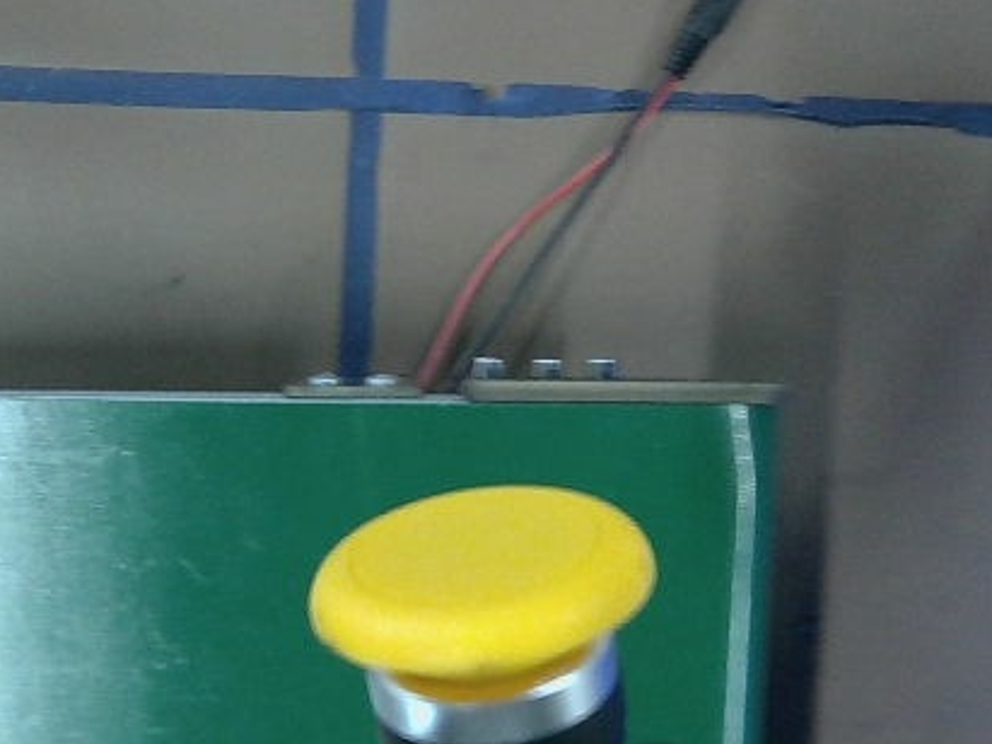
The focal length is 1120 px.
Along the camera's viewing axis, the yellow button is 0.137 metres out.
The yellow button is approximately 0.043 metres in width.
